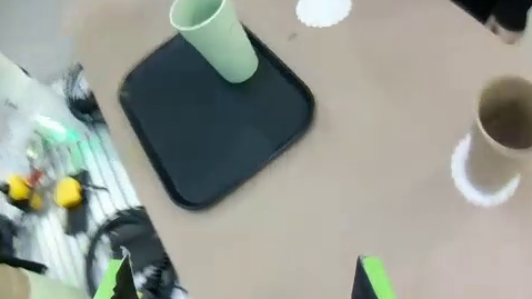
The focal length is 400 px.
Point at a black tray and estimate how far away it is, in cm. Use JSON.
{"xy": [209, 131], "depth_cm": 63.5}
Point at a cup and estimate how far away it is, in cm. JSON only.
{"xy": [513, 125], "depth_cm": 37.8}
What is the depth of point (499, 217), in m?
0.426
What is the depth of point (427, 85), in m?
0.525
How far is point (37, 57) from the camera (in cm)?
263.8
